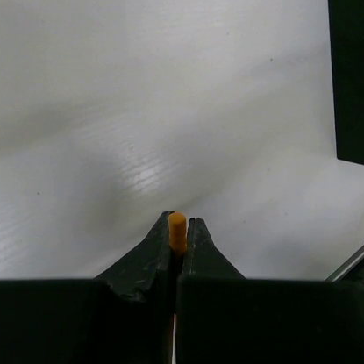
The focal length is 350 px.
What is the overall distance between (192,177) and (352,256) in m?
0.323

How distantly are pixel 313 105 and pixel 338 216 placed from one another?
0.518 ft

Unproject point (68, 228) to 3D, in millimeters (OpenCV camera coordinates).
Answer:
(-69, 29, 215)

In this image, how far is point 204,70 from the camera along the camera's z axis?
244mm

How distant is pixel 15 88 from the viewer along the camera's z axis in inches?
7.04

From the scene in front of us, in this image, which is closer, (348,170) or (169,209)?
(169,209)

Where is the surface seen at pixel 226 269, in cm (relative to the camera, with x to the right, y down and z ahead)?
(1.1, 2.2, 8.7)

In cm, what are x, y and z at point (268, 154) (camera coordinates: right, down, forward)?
(7.7, -2.4, 30.6)

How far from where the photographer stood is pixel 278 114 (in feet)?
0.987

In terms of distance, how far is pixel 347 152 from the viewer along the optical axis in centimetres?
36.0

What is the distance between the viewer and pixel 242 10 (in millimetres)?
249

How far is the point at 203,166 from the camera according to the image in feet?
0.870

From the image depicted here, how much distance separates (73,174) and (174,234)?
0.365 feet

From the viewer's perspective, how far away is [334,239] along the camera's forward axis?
41.9cm

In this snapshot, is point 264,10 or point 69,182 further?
point 264,10

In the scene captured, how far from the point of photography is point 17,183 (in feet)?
0.627

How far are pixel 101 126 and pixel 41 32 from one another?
0.191 feet

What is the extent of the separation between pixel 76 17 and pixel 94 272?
6.12 inches

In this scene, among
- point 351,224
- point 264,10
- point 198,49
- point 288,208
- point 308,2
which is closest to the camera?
point 198,49

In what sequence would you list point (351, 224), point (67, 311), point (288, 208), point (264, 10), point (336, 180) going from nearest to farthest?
point (67, 311)
point (264, 10)
point (288, 208)
point (336, 180)
point (351, 224)

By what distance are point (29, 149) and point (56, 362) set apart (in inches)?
6.99

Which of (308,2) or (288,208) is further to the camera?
(288,208)

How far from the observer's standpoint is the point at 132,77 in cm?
21.4
